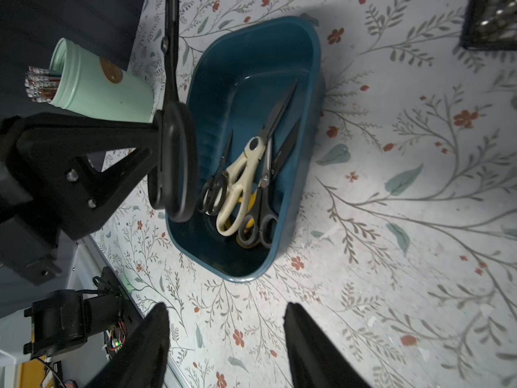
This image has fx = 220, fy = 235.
Prompt: Suppose a robot must pull the green cup @ column 100, row 92, not push it, so it lines up with the image centre. Which side of the green cup @ column 100, row 92 should the gripper hold, left or right?
Response: right

Prompt: Which side of the cream-white scissors @ column 246, row 163 would I tap, right or left as seen in the image, to move it farther from the green cup @ column 100, row 92?
Response: left

